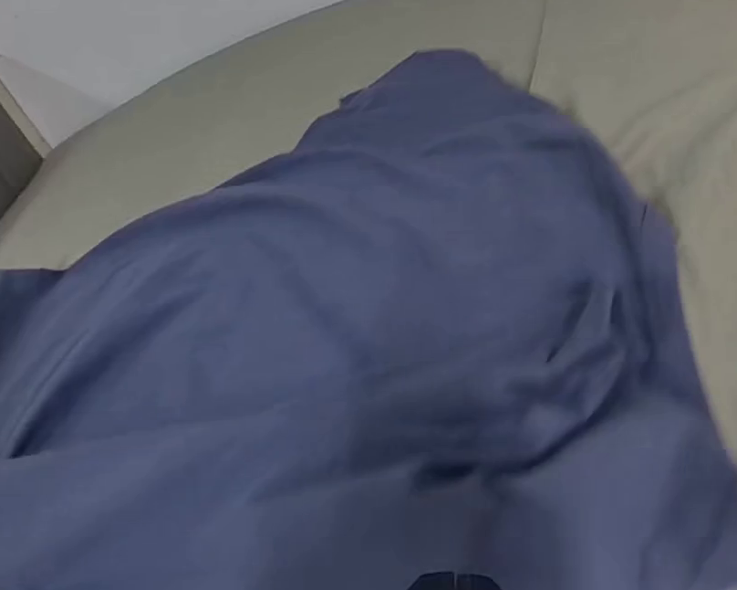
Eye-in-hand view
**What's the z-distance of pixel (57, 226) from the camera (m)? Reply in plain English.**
The distance between the camera and pixel (57, 226) comes out to 0.650m.

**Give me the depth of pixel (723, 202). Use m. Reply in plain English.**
The distance from the camera to pixel (723, 202) is 0.242m.

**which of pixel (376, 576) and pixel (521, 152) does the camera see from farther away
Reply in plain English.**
Of the pair pixel (376, 576) and pixel (521, 152), the one farther out is pixel (521, 152).

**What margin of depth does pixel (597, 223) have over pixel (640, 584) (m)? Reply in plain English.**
Depth-wise, pixel (597, 223) exceeds pixel (640, 584) by 0.119m.

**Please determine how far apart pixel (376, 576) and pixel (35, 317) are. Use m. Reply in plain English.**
The distance of pixel (376, 576) from pixel (35, 317) is about 0.442m.

